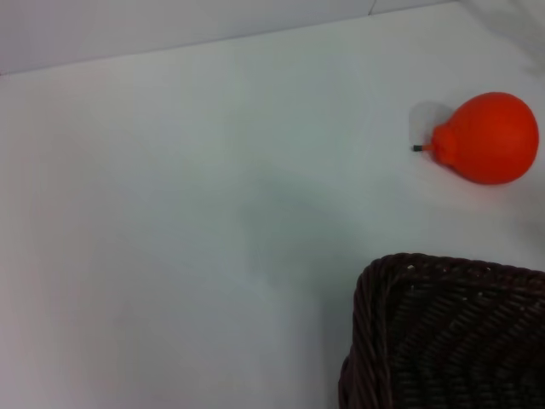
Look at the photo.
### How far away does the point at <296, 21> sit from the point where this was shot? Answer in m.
Approximately 0.523 m.

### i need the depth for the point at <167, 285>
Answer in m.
Approximately 0.382 m.

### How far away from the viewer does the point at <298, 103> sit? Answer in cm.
That's 49.5 cm.

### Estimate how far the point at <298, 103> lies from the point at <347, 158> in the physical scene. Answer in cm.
Straight line: 7.4 cm.

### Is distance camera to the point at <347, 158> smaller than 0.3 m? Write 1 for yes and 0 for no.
0

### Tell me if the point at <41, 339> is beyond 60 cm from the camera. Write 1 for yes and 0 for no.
0

